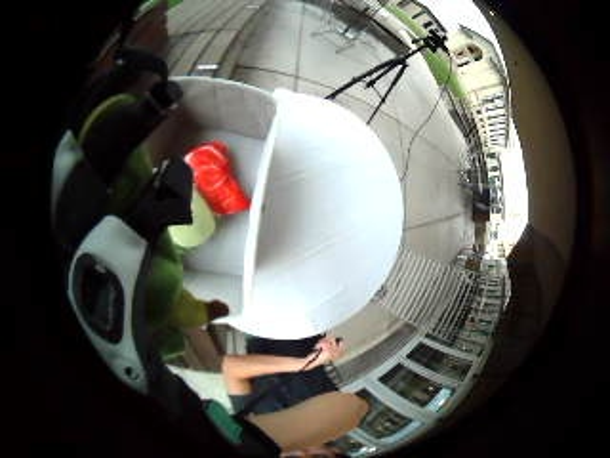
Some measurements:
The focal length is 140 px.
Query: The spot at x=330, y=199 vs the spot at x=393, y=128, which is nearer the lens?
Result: The spot at x=330, y=199
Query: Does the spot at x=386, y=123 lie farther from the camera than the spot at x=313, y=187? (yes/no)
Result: Yes
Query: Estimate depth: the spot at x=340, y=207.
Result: About 41.5 centimeters
